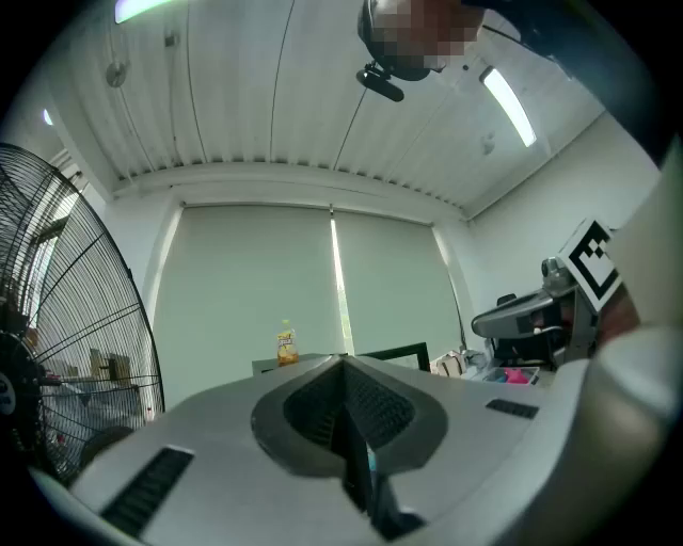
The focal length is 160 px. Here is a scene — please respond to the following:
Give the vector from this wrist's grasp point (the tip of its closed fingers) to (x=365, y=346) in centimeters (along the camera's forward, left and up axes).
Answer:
(140.0, -23.4, -66.6)

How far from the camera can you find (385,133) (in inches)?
56.19

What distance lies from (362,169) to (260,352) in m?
2.384

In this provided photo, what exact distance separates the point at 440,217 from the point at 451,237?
446 millimetres

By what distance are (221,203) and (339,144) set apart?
1.546 metres

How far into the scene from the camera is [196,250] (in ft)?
4.348

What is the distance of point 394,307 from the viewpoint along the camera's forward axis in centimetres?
176.5

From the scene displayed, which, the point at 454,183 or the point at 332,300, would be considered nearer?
the point at 332,300

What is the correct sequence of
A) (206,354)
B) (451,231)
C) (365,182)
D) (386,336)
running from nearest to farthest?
(206,354)
(386,336)
(365,182)
(451,231)

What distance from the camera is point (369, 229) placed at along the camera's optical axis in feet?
6.867

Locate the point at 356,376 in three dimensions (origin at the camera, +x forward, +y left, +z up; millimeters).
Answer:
(89, -10, -64)

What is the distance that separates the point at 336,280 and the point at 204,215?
172.4 cm

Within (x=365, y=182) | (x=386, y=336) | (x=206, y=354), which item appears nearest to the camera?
(x=206, y=354)

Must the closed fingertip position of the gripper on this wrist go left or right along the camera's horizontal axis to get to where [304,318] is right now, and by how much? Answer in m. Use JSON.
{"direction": "left", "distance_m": 0.344}

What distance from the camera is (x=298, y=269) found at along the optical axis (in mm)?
1592

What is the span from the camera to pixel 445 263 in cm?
236.9

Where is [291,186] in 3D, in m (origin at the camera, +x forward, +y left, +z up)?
(1.753, 0.592, 1.061)

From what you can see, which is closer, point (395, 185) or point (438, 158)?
point (438, 158)

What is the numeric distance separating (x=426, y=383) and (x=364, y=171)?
238.3 cm

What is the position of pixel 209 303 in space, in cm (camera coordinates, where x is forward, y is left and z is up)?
(120.3, 118.4, -26.7)

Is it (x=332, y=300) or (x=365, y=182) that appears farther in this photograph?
(x=365, y=182)

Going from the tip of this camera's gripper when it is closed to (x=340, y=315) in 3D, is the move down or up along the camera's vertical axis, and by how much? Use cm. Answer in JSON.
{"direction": "down", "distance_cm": 35.3}

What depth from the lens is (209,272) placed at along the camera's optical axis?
130.0 cm

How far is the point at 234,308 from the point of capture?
1.266m

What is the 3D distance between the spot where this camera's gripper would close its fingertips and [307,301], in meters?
1.446

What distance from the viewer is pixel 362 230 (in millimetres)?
2041

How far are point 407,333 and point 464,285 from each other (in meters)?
1.279
